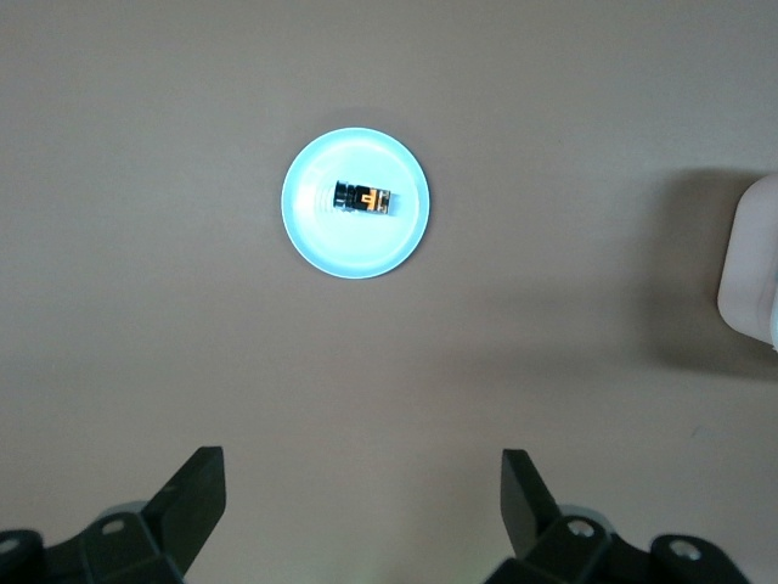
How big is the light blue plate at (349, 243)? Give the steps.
Real size ≈ 18.4 cm
Opposite edges: (355, 128), (355, 278)
Size in pixels = 278 − 128 = 150 px
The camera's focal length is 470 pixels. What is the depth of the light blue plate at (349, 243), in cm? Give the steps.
Depth = focal length × real size / size in pixels = 470 × 18.4 / 150 = 57.7 cm
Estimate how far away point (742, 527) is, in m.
0.64
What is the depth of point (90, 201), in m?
0.62
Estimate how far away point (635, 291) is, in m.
0.60
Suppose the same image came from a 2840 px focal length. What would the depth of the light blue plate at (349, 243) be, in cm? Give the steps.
Depth = focal length × real size / size in pixels = 2840 × 18.4 / 150 = 348.4 cm
